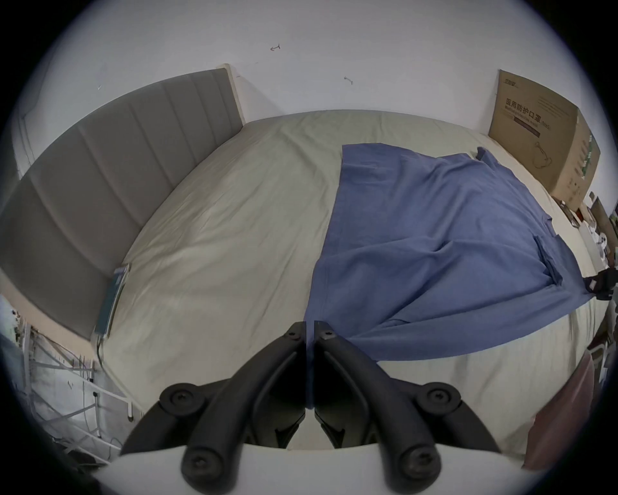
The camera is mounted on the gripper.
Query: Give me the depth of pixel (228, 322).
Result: About 7.4 inches.
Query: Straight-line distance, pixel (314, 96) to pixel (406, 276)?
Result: Straight line: 38.4 inches.
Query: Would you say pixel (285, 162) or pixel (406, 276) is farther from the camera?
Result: Pixel (285, 162) lies farther out.
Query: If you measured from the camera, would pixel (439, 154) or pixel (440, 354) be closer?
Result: Pixel (440, 354) is closer to the camera.
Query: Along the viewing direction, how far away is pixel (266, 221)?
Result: It's 11.1 inches away.
